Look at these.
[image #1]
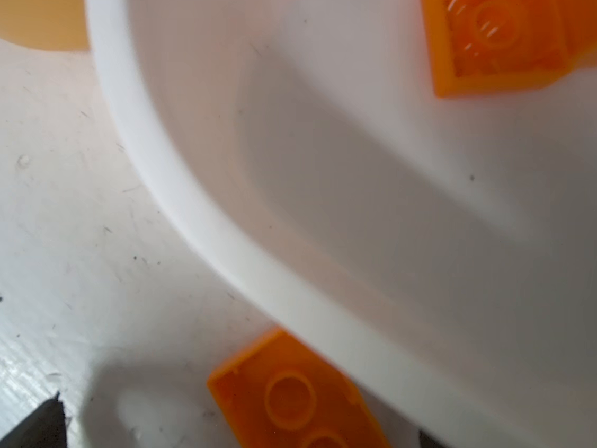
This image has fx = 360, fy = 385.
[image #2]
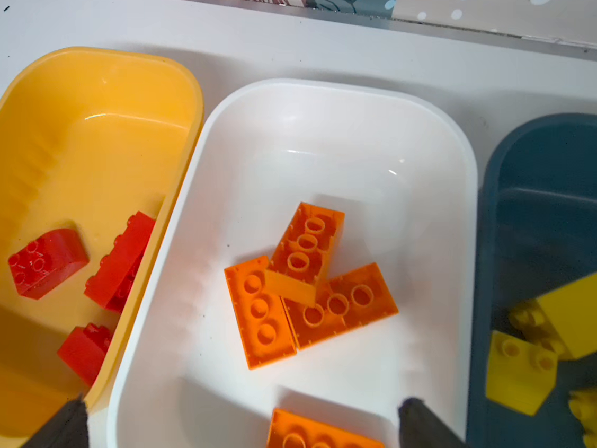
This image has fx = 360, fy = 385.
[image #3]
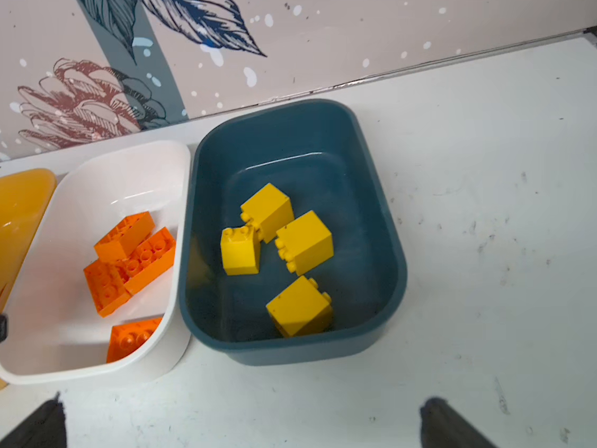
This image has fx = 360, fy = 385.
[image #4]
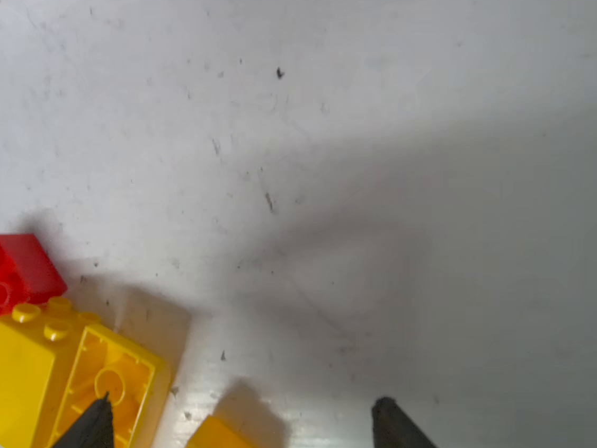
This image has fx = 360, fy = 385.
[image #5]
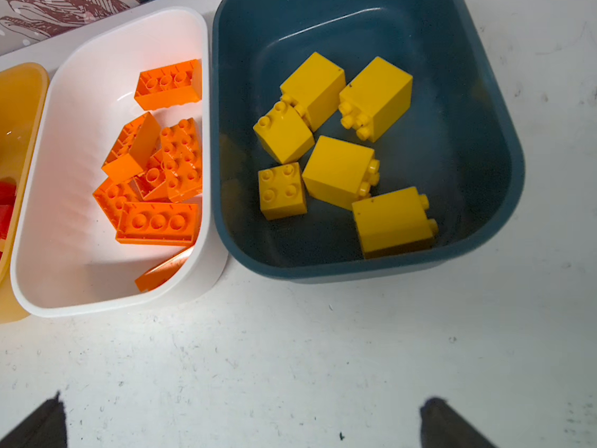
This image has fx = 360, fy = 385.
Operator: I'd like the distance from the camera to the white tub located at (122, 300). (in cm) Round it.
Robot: 21 cm.
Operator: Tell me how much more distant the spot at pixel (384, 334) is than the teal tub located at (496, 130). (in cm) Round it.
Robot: 4 cm.
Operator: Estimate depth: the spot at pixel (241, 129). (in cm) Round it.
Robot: 28 cm.
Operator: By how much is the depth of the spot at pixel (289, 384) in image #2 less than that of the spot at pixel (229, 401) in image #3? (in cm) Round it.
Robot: 4 cm.
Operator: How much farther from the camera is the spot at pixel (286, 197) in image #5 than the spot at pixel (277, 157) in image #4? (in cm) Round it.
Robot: 12 cm.
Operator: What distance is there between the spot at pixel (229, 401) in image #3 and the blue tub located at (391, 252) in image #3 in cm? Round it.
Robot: 16 cm.
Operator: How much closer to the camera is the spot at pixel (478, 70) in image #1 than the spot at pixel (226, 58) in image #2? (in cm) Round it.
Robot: 23 cm.
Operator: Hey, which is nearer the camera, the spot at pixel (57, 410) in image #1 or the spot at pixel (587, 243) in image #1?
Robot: The spot at pixel (57, 410) in image #1.
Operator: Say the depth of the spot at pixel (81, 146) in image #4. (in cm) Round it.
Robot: 15 cm.
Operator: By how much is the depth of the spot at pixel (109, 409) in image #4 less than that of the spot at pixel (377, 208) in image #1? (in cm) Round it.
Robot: 2 cm.
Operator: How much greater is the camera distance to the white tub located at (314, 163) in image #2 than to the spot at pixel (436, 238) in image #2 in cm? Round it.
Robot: 5 cm.
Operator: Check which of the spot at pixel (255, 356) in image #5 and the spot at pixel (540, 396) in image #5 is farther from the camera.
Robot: The spot at pixel (255, 356) in image #5.
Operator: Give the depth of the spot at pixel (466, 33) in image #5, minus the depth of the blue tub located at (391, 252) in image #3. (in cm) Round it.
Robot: -4 cm.
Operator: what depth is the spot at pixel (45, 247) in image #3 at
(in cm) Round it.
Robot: 33 cm.
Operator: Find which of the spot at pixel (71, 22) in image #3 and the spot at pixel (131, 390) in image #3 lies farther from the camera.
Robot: The spot at pixel (71, 22) in image #3.
